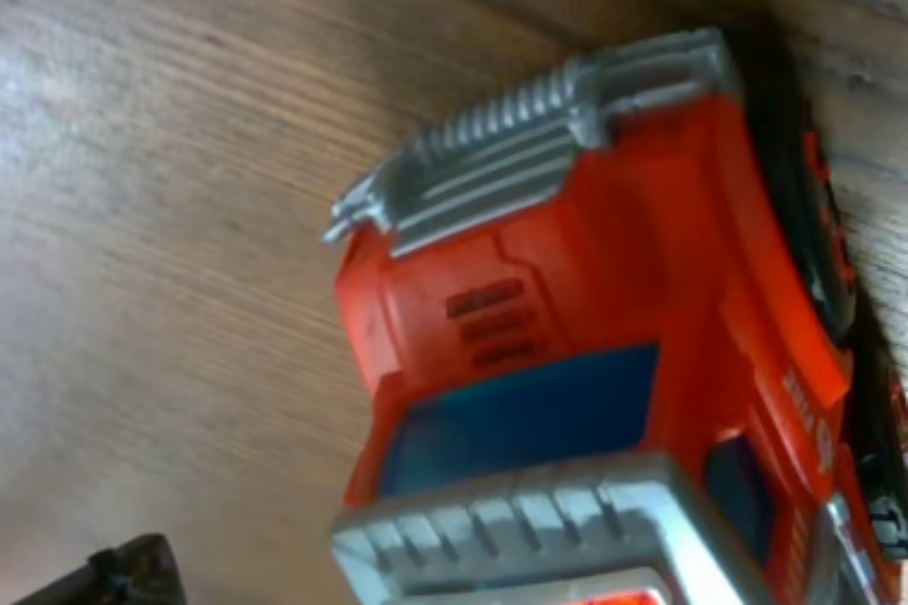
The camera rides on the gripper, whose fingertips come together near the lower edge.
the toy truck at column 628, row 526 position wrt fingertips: Right: 0.6 centimeters, up: 2.6 centimeters and back: 2.1 centimeters
